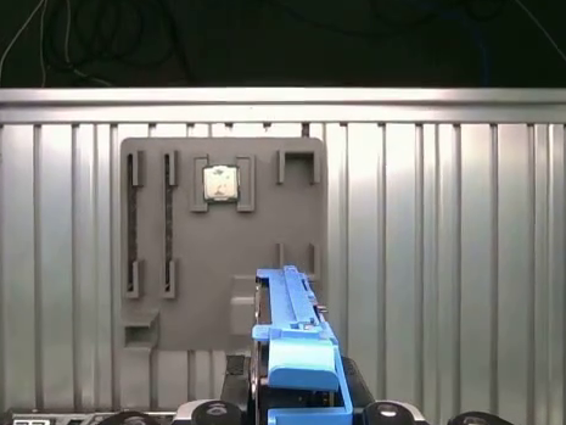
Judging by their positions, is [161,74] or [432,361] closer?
[432,361]

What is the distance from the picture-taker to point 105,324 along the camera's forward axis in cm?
50.1

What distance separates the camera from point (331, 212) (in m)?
0.508

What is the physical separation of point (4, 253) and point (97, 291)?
0.106 metres

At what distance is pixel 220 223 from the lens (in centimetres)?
49.2

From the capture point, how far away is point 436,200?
51.3 centimetres

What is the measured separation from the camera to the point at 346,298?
1.681 ft

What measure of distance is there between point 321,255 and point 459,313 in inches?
6.30

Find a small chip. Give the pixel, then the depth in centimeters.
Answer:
[223, 183], 48.0 centimeters

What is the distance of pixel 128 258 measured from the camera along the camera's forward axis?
471 millimetres

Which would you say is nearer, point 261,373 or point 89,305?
point 261,373

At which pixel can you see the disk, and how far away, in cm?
(296, 351), 13.2 cm

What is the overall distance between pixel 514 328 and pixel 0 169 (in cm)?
56.7

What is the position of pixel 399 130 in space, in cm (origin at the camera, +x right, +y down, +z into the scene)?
(12.3, -8.6, 50.8)

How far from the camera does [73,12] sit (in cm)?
129.3

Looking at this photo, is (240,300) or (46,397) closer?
(240,300)

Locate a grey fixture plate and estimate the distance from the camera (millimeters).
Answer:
(181, 246), 492 millimeters

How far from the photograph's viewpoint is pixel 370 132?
50.6 cm

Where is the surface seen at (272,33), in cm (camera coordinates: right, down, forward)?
(-3.1, -49.8, 131.7)

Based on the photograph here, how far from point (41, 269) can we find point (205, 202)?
0.187m
